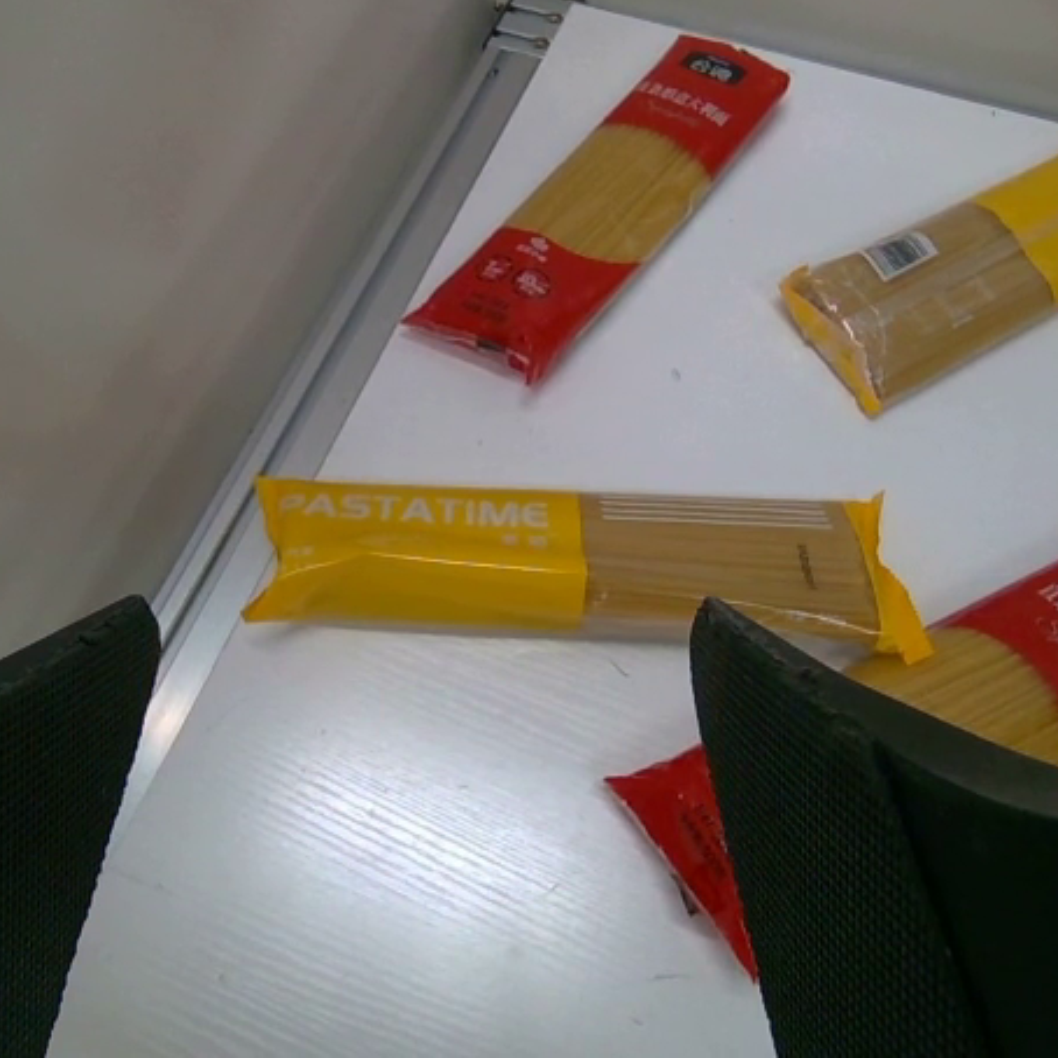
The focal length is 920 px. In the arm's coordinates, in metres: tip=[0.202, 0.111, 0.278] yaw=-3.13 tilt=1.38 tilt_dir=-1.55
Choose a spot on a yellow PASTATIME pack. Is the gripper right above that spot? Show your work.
Yellow PASTATIME pack: at (572, 560)
Where the gripper would land: (447, 855)
Error right in the image ≈ 0.056 m
Error up in the image ≈ 0.124 m
Image right, in the arm's axes = (cos(yaw), sin(yaw)) = (cos(-3.13), sin(-3.13)) = (-1.000, -0.012)
Image up, in the arm's axes = (-sin(yaw), cos(yaw)) = (0.012, -1.000)
Move = error right · image right + error up · image up = 0.056 · (-1.000, -0.012) + 0.124 · (0.012, -1.000) = (-0.055, -0.125) m
Target = tip + move = (0.202, 0.111) + (-0.055, -0.125) = (0.147, -0.014) m
Length of the move = √((-0.055)² + (-0.125)²) = 0.137 m
Lined up (within 0.02 m)? 0.137 ≥ 0.02, so no
